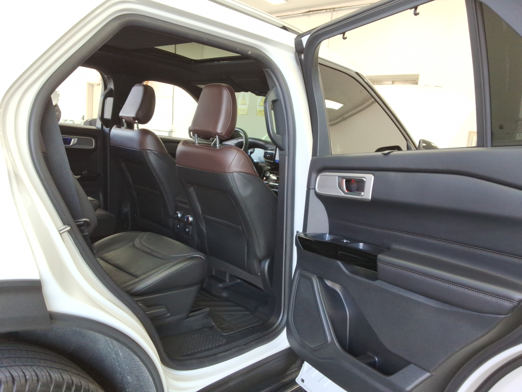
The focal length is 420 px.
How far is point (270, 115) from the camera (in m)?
1.627
